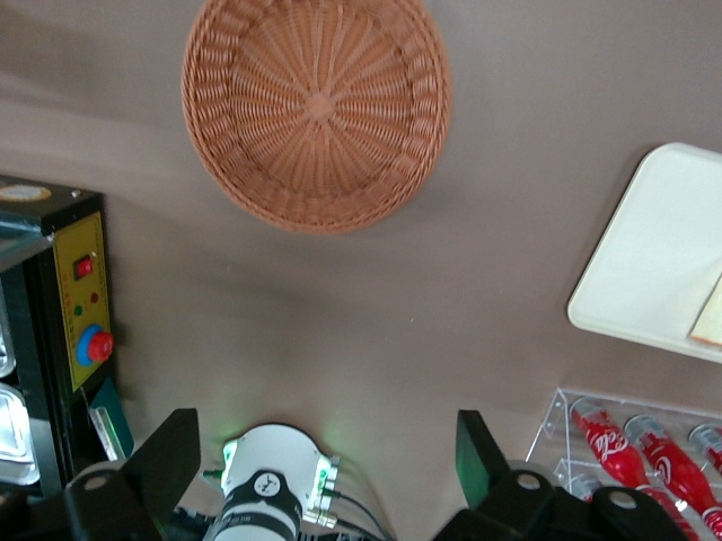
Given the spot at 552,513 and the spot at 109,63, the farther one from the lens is the spot at 109,63.
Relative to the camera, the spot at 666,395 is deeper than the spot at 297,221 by 15.2 cm.
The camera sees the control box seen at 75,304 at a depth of 55.7 cm.
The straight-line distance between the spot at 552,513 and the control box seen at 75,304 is 61.8 cm.
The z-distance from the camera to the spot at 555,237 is 58.2 cm.
